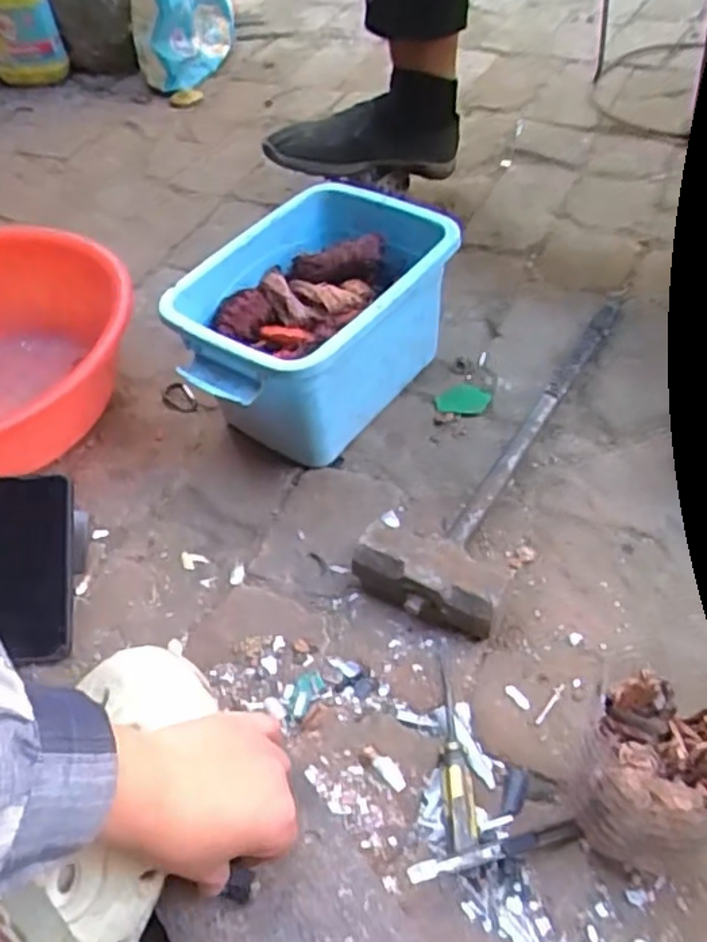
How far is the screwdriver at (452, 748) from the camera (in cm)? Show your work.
Edges: (441, 655), (462, 853)
Physical span across the view: about 14.4 cm
Span in pixels = sqrt((462 - 441)^2 + (853 - 655)^2) = 199 px
Focal length: about 750 px
Depth = focal length * physical span / span in pixels = 750 * 14.4 / 199 = 54.3 cm
